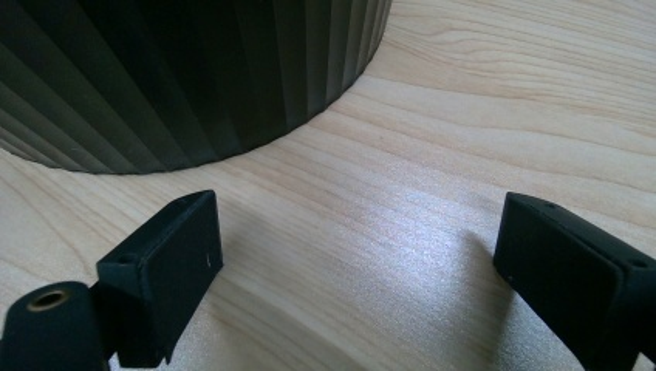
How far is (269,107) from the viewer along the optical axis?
10.4 cm

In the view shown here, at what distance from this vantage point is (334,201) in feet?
0.36

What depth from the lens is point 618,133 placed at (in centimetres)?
12.3

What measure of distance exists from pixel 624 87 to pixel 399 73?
90 mm

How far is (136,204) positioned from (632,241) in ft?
0.52

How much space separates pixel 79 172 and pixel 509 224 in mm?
135

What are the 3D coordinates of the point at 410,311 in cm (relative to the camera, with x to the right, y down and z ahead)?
(2.3, 3.5, 9.4)

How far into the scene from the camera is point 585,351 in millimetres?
63

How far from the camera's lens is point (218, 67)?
0.08m

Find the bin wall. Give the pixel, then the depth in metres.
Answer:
(157, 79), 0.079 metres

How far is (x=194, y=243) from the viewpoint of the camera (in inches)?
2.89

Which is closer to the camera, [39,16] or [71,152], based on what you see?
[39,16]

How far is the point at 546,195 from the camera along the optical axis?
111 millimetres

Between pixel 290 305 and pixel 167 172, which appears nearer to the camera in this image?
pixel 290 305

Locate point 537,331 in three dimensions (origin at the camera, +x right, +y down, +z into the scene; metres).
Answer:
(0.057, 0.040, 0.091)

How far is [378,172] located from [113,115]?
3.10 inches

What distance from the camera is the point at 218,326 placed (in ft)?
0.30

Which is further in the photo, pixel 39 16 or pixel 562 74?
pixel 562 74
